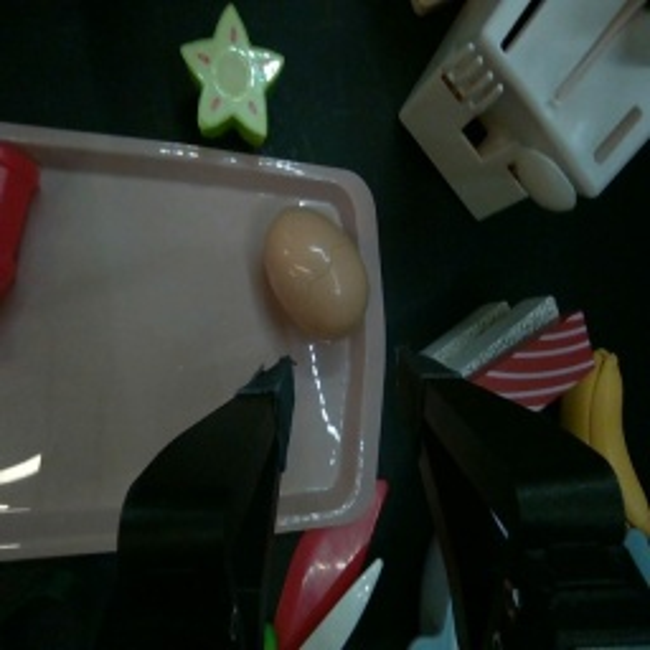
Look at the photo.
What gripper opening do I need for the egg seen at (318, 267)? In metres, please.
0.047 metres

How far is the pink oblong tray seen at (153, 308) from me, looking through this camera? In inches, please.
7.6 inches

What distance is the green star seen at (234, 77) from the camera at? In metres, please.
0.185 metres

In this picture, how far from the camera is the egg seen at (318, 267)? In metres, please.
0.184 metres

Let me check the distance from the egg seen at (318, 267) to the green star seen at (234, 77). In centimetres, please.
7.7 centimetres

